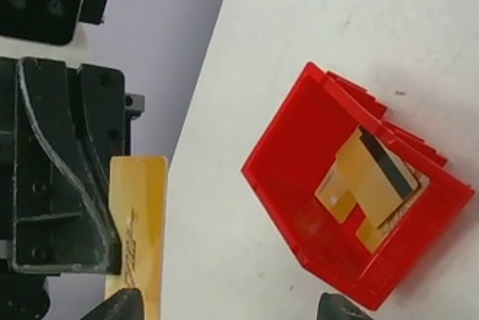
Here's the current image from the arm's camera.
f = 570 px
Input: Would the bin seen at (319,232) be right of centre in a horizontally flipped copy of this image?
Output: no
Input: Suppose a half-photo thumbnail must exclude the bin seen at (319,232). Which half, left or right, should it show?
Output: left
